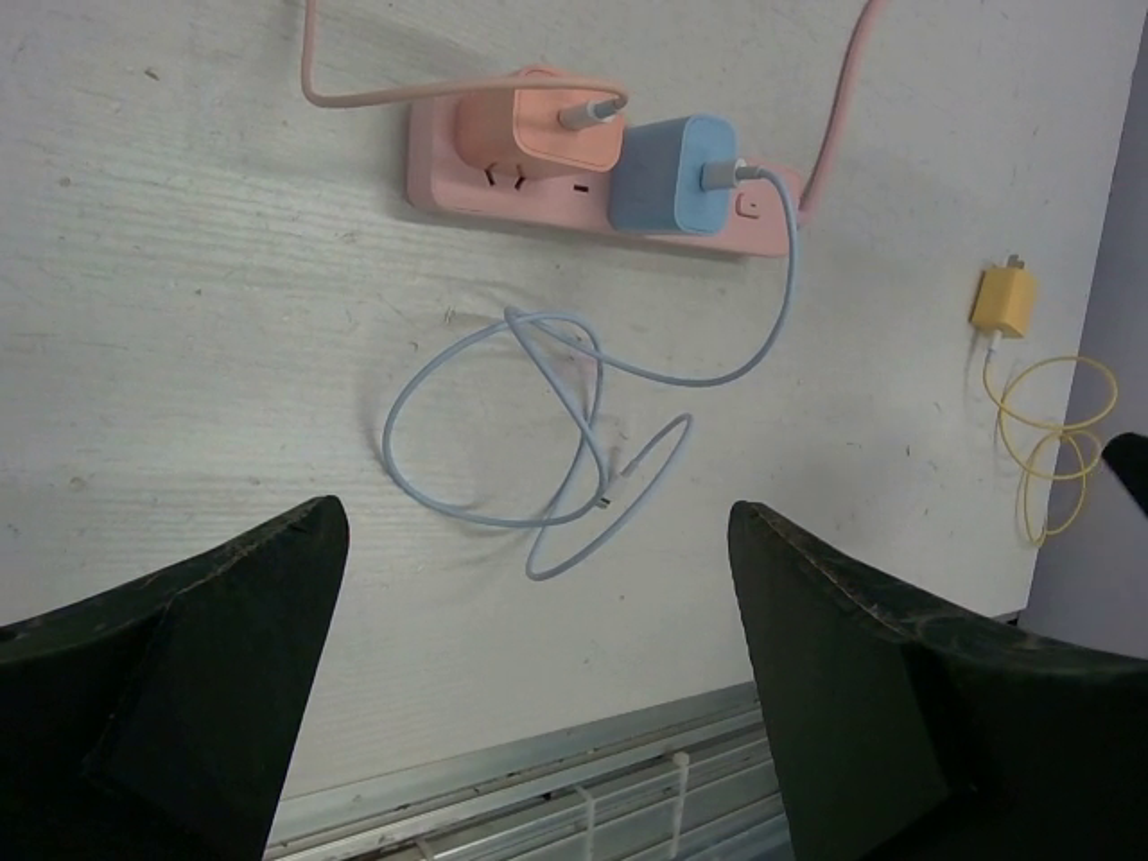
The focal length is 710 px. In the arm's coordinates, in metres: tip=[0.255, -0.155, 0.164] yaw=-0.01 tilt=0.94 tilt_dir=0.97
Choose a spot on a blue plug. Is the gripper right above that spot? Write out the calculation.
Blue plug: pixel (659, 196)
Where the gripper would land: (314, 433)
Gap right in the picture ≈ 0.112 m
Gap up in the picture ≈ 0.089 m
Picture right, in the arm's axes = (cos(yaw), sin(yaw)) = (cos(-0.01), sin(-0.01)) = (1.000, -0.010)
Picture up, in the arm's axes = (-sin(yaw), cos(yaw)) = (0.010, 1.000)
Move = gap right × picture right + gap up × picture up = 0.112 × (1.000, -0.010) + 0.089 × (0.010, 1.000) = (0.113, 0.088) m
Target = tip + move = (0.255, -0.155) + (0.113, 0.088) = (0.368, -0.067) m
Length of the move = √(0.113² + 0.088²) = 0.143 m
Lined up (within 0.02 m)? 0.143 ≥ 0.02, so no
